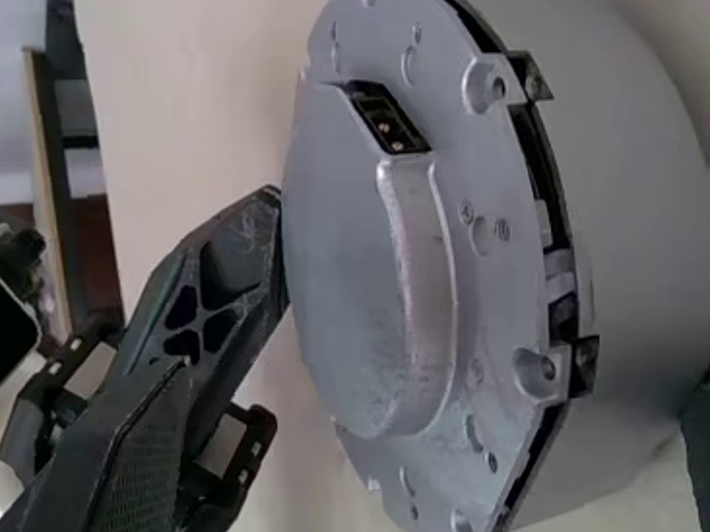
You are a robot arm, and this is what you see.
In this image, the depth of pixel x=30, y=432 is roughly 18.0 cm.
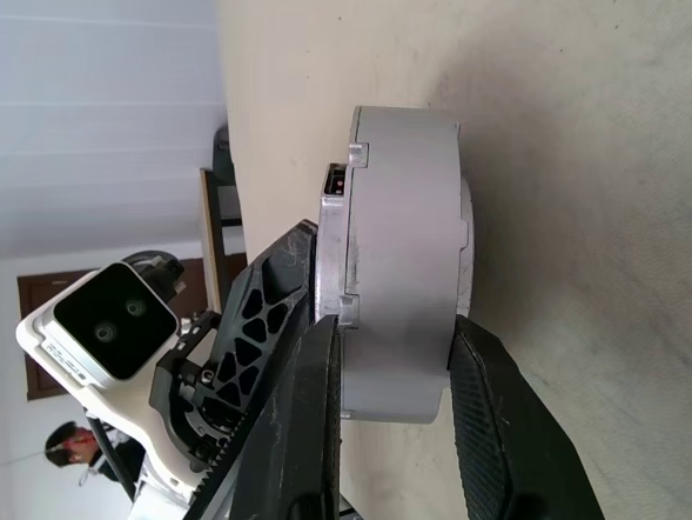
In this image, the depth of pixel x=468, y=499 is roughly 7.8 cm.
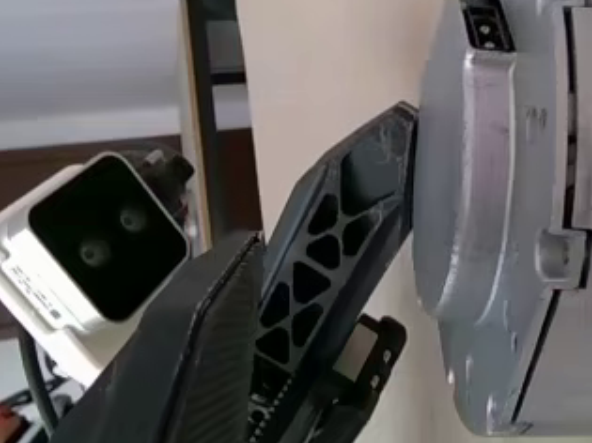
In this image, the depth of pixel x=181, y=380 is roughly 7.3 cm.
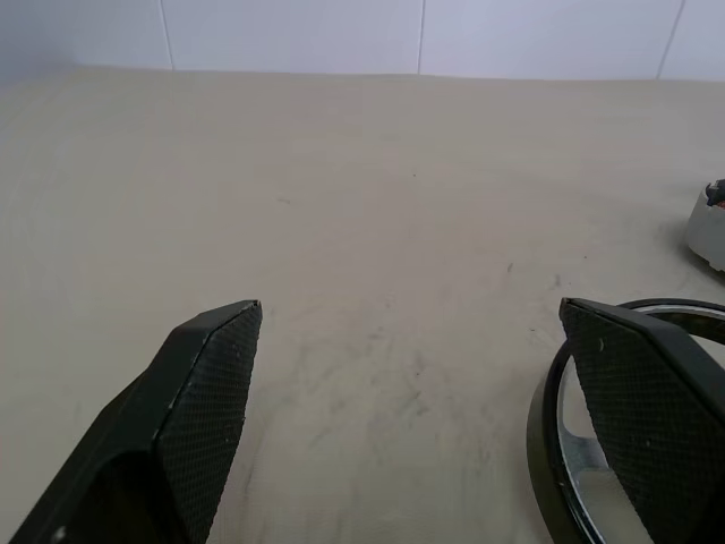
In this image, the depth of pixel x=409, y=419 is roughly 14.0 cm.
